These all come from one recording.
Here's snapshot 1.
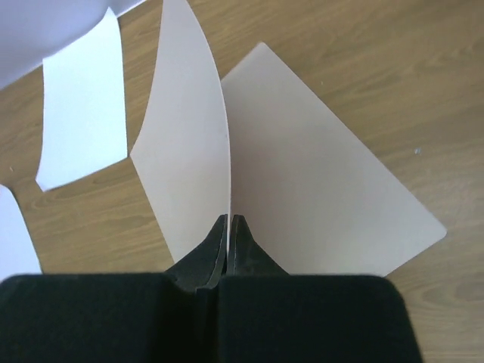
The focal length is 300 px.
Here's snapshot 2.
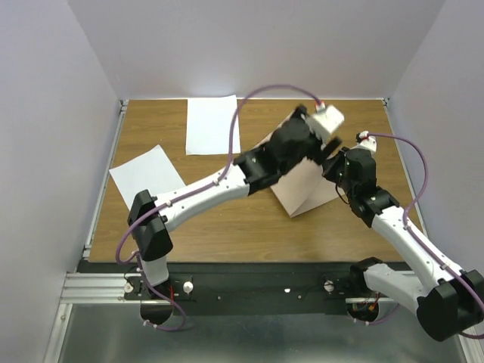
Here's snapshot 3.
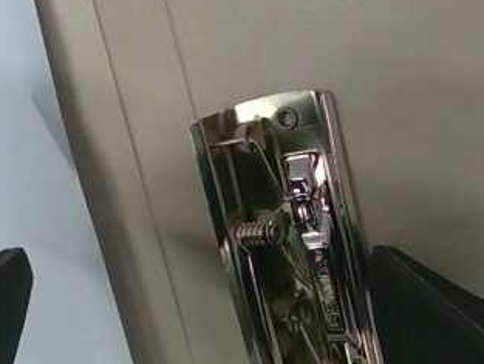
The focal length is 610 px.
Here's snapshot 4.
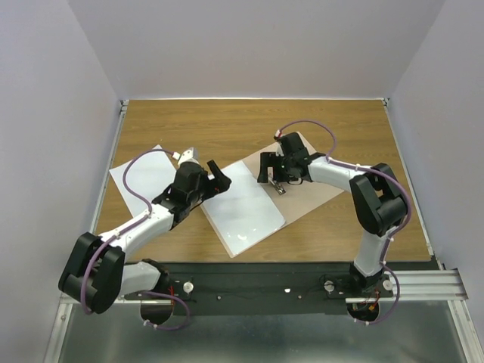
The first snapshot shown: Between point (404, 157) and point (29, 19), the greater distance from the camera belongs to point (29, 19).
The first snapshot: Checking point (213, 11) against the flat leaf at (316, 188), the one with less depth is the flat leaf at (316, 188).
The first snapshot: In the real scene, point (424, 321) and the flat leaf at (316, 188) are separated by 15 cm, point to point.
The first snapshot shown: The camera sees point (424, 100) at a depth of 29 cm.
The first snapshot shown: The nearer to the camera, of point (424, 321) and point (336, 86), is point (424, 321).
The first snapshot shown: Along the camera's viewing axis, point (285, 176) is 33 cm out.
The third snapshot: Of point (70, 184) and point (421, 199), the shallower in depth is point (421, 199).
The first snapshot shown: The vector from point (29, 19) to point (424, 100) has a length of 66 cm.
